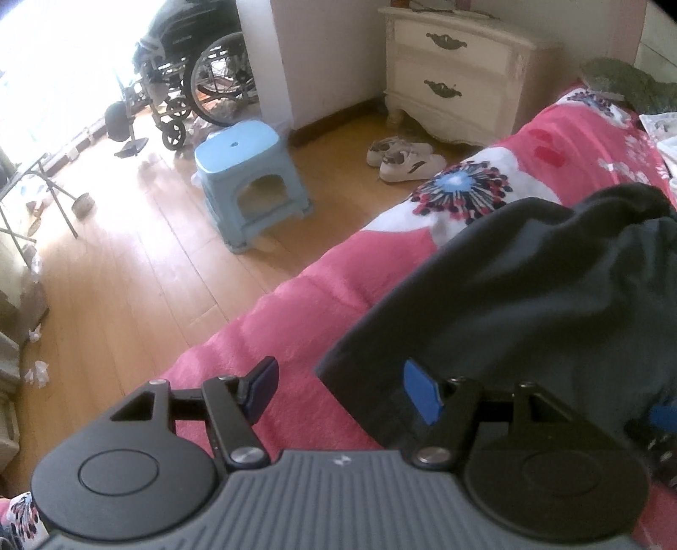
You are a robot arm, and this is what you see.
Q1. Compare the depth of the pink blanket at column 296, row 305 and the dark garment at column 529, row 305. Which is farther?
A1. pink blanket

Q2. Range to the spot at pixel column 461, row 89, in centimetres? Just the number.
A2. 84.4

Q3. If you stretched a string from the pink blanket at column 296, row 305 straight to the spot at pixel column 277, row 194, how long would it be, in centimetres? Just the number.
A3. 79.4

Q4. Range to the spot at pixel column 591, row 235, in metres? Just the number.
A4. 0.225

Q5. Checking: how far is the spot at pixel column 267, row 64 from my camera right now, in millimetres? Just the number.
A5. 989

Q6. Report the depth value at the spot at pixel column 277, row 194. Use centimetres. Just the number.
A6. 96.1

